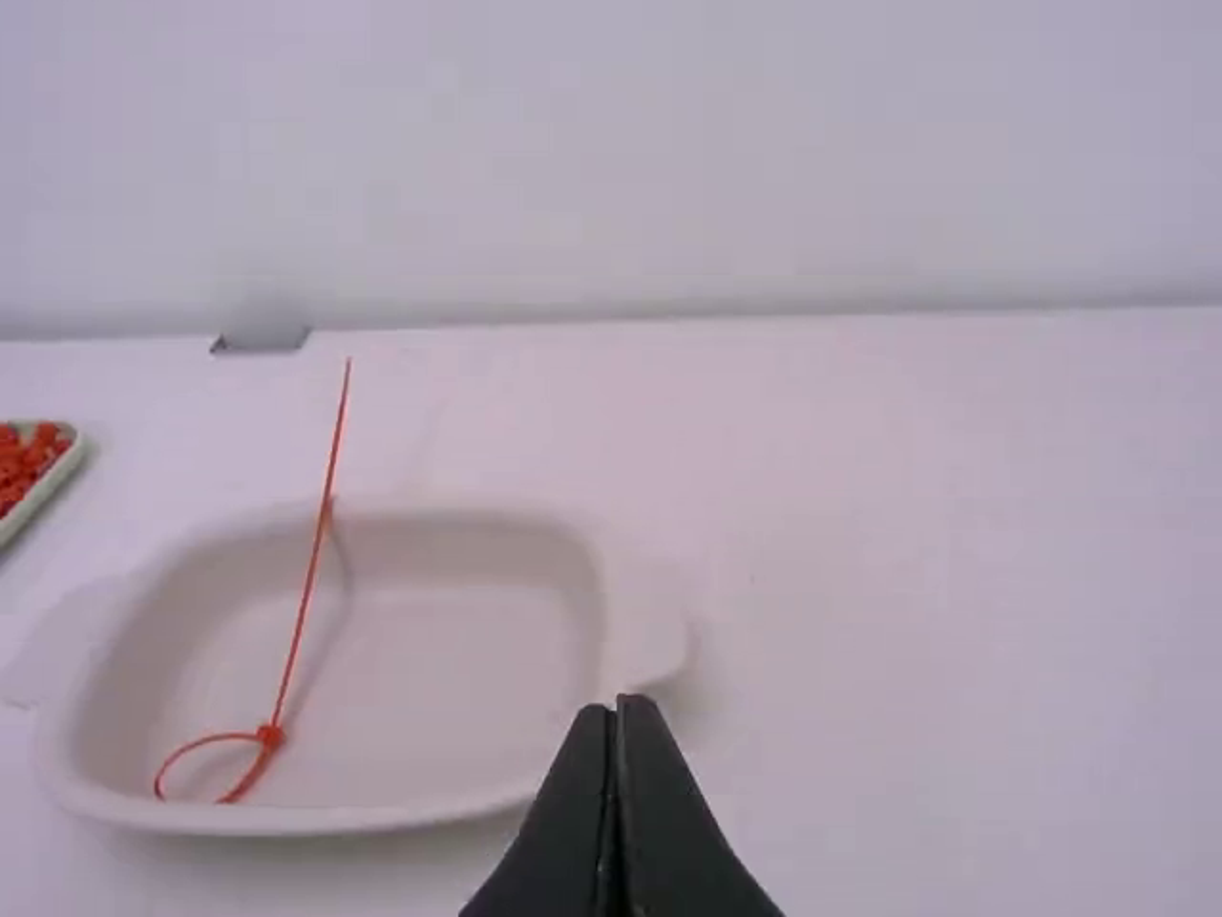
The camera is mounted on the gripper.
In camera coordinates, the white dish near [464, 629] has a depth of thirty-two centimetres.
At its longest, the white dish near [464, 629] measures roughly twenty-one centimetres.
